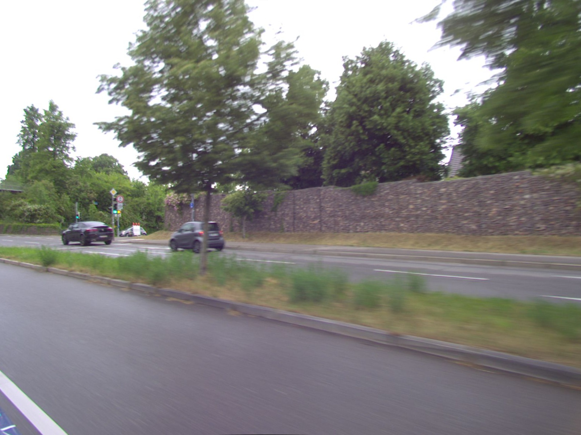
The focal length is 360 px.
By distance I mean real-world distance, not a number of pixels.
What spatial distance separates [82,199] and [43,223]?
26.5ft

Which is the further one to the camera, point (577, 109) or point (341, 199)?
point (341, 199)

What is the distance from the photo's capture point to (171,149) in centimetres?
753

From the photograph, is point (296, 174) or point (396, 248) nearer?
point (296, 174)

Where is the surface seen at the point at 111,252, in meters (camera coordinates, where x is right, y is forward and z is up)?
(-10.25, 20.12, -1.95)

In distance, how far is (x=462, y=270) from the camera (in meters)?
11.3

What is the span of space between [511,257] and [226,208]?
1951cm

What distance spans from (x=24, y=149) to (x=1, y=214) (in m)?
14.2

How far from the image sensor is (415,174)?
22.6 m

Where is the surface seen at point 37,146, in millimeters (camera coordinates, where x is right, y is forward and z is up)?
(-42127, 57555, 11447)

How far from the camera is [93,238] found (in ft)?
73.3

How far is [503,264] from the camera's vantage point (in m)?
12.1

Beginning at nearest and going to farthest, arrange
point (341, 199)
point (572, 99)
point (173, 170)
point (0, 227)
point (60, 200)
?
1. point (572, 99)
2. point (173, 170)
3. point (341, 199)
4. point (0, 227)
5. point (60, 200)

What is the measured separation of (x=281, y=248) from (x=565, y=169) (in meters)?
15.2

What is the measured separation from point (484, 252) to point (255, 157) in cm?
1197

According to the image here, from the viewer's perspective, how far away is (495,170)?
2091 cm

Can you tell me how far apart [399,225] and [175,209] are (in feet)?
64.8

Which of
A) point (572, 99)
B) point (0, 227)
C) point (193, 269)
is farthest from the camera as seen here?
point (0, 227)

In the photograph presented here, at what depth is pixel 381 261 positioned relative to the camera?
1436cm

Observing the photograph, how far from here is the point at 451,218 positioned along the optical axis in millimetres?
18957

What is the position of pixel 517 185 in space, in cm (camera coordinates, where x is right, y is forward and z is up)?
(1036, 1733, 141)

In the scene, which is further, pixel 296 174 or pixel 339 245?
pixel 339 245

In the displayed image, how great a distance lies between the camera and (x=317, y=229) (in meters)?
23.4
